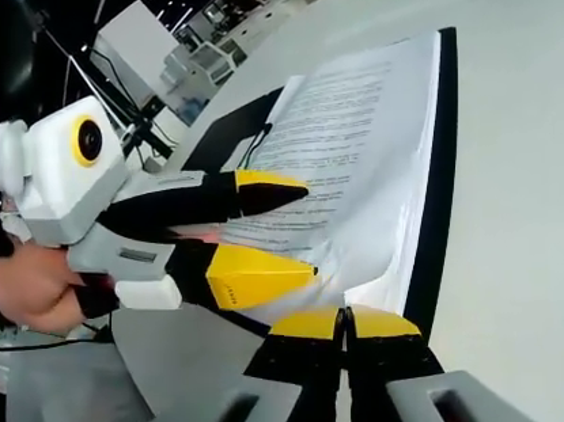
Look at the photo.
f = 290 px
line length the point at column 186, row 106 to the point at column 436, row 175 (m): 4.43
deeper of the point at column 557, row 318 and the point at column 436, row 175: point at column 436, row 175
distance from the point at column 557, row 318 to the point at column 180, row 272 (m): 0.16
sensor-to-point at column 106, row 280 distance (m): 0.13
